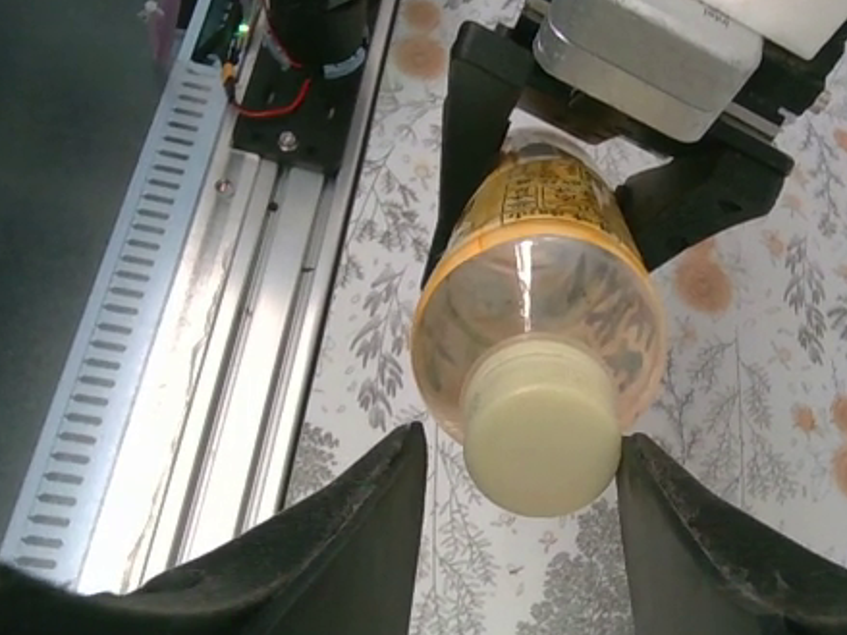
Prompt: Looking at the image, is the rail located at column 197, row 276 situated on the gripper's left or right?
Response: left

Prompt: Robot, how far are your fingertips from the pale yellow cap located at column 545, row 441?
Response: approx. 12 mm

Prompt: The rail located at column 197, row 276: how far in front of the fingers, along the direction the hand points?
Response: approx. 248 mm

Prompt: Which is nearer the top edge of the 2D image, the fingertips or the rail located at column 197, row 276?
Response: the rail located at column 197, row 276

